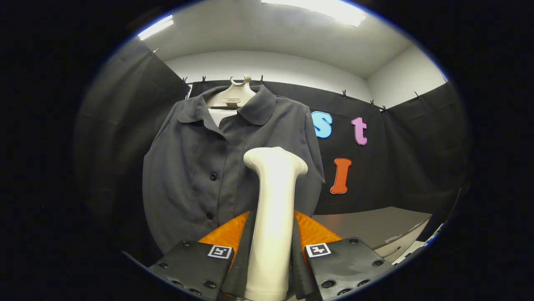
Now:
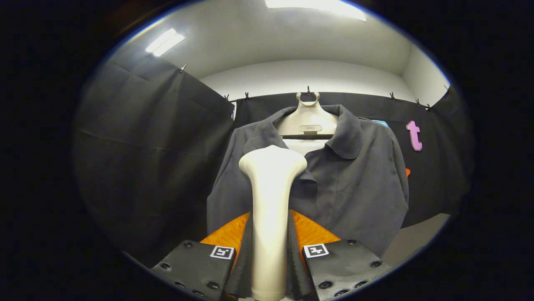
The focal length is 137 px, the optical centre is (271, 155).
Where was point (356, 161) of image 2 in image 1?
[264, 127]
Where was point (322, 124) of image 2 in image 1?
[241, 98]
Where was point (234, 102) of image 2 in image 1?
[191, 84]
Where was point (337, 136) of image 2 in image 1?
[247, 105]
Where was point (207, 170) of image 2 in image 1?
hidden
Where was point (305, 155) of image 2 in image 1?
[221, 120]
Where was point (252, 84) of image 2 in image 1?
[212, 69]
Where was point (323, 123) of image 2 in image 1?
[242, 97]
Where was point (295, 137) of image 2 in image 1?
[220, 107]
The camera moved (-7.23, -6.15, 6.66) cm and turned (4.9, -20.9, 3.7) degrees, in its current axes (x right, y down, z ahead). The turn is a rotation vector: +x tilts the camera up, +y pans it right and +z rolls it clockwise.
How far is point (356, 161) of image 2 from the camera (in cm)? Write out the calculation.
Match in image 1: (264, 127)
Lens distortion: too large to triangulate
Depth by eye: about 22.0 cm
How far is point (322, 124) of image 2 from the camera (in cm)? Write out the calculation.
Match in image 1: (241, 98)
Lens distortion: too large to triangulate
Depth by eye: about 28.2 cm
